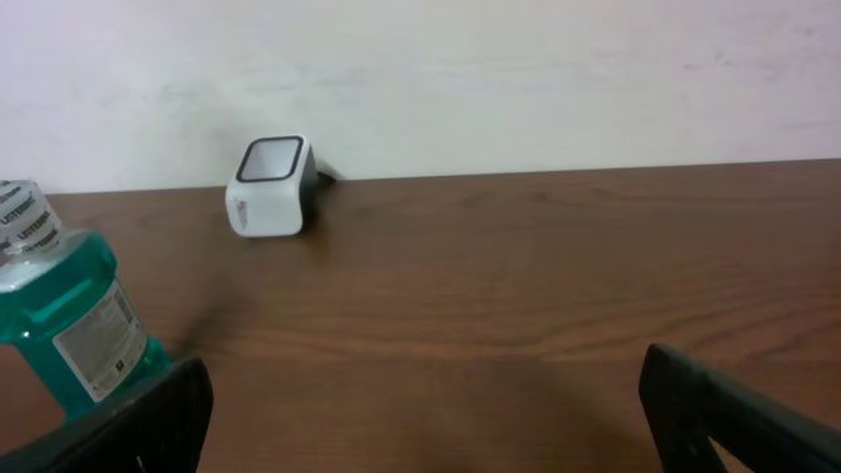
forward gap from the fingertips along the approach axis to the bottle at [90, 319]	13.5 centimetres
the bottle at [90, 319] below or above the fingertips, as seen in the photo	Above
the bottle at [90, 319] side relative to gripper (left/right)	Left
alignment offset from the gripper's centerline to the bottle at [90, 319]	Left 19.6 centimetres and down 8.0 centimetres
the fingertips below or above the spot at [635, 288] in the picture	Below
